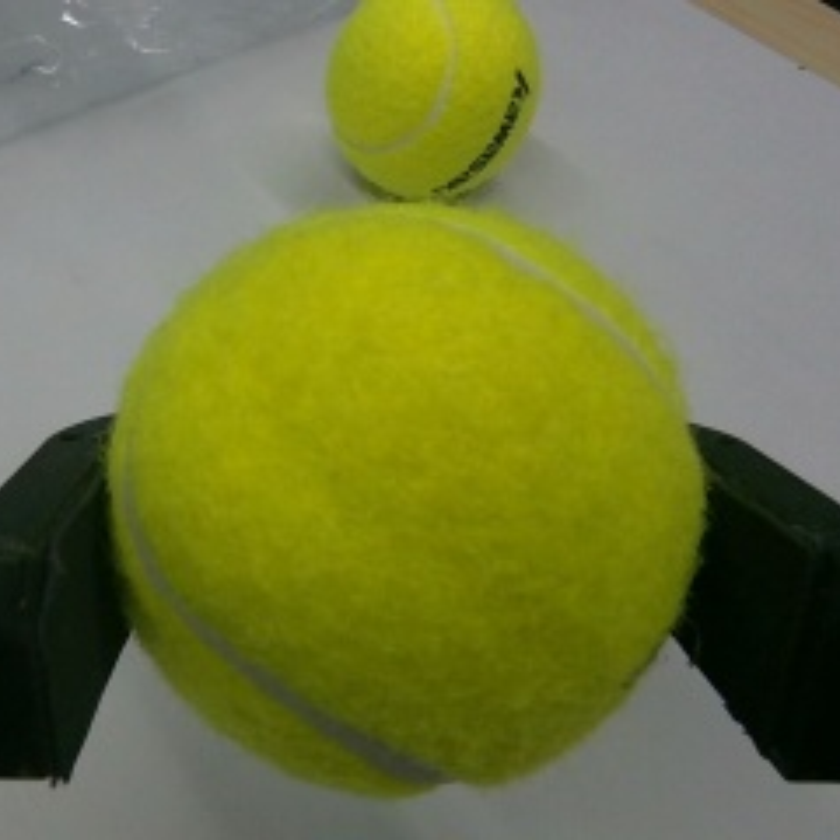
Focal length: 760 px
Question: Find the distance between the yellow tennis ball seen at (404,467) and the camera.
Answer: 0.064 m.

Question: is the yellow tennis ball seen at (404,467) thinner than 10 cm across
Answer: Yes.

